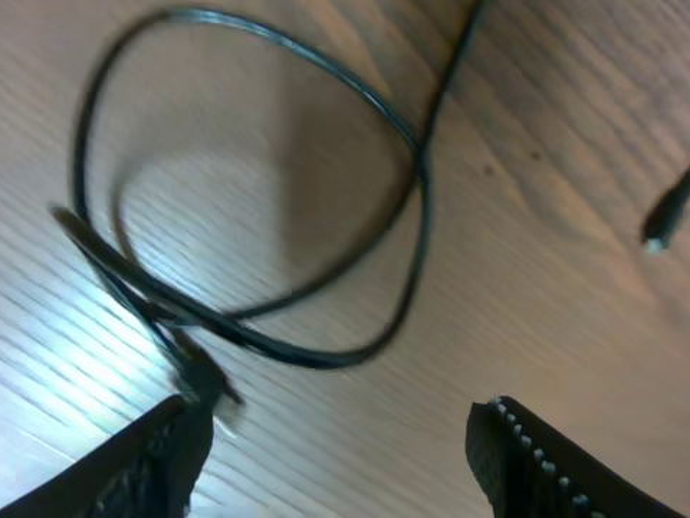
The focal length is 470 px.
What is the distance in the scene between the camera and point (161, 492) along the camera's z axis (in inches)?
3.29

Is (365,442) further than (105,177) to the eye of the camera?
Yes

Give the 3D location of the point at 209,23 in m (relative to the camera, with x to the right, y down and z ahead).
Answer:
(-0.049, -0.085, 0.168)

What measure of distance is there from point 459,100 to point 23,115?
16.3 cm

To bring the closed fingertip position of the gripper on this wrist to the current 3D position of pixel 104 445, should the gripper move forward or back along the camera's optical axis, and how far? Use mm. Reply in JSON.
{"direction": "back", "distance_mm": 24}

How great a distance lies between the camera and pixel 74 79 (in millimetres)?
164

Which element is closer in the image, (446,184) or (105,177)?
(105,177)

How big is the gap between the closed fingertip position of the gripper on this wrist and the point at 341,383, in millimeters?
107

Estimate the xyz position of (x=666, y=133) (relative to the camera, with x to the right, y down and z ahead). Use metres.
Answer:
(0.141, -0.055, 0.205)

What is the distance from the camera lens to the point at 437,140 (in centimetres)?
18.9

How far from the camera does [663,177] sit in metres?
0.208

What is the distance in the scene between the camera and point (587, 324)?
0.215 meters

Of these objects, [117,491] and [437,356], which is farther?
[437,356]

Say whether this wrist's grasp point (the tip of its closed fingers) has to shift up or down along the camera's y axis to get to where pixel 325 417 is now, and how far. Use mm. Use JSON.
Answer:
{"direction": "down", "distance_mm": 35}

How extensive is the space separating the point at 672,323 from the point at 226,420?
0.693 feet

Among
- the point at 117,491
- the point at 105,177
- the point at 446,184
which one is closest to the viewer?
the point at 117,491

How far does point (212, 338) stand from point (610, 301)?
17.8cm

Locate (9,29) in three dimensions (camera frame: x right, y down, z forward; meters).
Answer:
(-0.116, -0.079, 0.159)

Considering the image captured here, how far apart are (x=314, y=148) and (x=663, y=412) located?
0.699 feet

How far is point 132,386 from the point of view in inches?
7.33

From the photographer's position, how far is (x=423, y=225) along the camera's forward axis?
0.194m

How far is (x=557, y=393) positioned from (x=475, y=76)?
5.81 inches

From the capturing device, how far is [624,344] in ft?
0.722

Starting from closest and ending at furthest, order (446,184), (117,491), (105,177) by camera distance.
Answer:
1. (117,491)
2. (105,177)
3. (446,184)

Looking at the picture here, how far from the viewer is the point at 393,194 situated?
0.190m

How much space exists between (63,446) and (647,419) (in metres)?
0.267

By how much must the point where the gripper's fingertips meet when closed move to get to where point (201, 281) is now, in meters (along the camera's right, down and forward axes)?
(-0.055, -0.025, 0.089)
